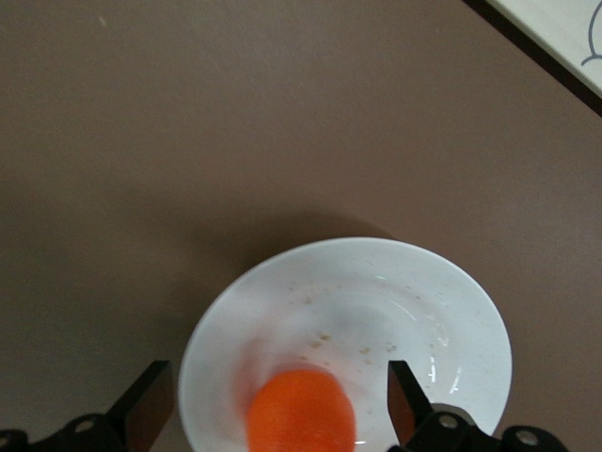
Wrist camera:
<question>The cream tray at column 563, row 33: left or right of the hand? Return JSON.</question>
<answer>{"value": "right"}</answer>
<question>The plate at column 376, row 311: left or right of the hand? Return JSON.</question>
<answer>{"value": "right"}</answer>
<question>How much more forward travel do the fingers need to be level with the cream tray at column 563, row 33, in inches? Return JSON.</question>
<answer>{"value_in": 3}</answer>
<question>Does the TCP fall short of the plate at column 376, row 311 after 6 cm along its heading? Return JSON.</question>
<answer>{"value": true}</answer>
